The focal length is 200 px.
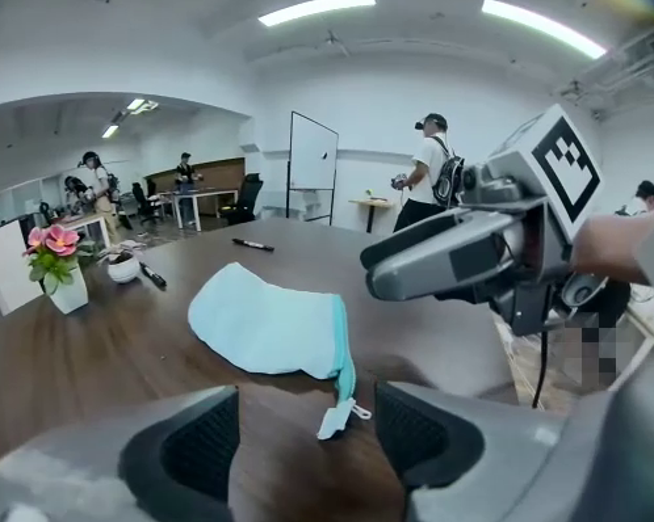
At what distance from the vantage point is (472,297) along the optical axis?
16.3 cm

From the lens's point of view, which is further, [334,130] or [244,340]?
[334,130]

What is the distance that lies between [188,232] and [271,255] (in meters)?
3.574

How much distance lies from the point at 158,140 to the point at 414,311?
19.967ft

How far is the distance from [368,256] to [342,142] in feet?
10.374

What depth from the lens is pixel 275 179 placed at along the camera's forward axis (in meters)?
3.252

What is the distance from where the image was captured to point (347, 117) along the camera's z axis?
2655 mm

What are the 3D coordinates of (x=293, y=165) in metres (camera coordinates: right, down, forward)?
(-0.357, -1.081, 2.139)

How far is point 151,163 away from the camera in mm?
3775

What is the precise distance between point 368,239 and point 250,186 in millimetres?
3120

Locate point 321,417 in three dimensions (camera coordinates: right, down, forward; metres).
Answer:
(-0.002, 0.124, 0.129)

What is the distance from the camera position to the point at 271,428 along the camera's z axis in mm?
115

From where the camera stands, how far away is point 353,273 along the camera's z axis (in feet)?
1.294

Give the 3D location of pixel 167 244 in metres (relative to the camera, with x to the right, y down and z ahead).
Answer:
(-0.448, -0.059, 0.463)

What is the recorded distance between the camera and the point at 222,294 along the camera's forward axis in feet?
0.636

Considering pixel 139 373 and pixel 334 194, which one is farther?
pixel 334 194

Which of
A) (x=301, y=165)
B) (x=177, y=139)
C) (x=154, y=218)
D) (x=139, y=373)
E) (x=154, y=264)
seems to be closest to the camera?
(x=139, y=373)

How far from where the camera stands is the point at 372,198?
115.46 inches

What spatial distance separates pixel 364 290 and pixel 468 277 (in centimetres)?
23.2

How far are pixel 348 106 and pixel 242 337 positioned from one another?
339.8cm

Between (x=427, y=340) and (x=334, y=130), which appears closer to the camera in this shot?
(x=427, y=340)

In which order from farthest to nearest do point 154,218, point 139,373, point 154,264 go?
1. point 154,218
2. point 154,264
3. point 139,373

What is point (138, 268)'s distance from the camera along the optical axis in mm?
287
